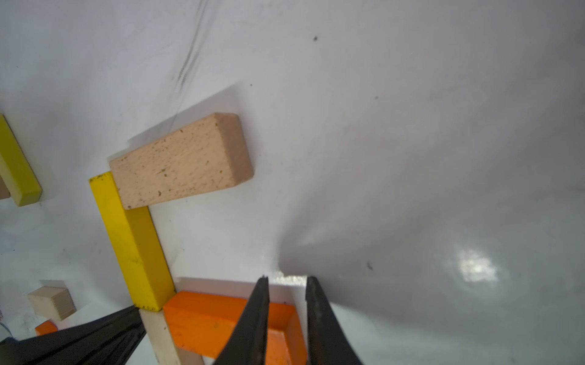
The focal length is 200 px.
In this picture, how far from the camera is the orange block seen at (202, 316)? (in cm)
About 11.3 centimeters
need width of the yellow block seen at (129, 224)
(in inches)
About 1.2 inches
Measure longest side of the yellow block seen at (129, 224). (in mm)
About 86 millimeters
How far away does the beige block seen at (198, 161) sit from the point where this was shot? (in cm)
About 8.9 centimeters
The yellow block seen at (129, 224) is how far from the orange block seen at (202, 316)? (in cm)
About 6.7 centimeters
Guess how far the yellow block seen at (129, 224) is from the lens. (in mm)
About 124 millimeters
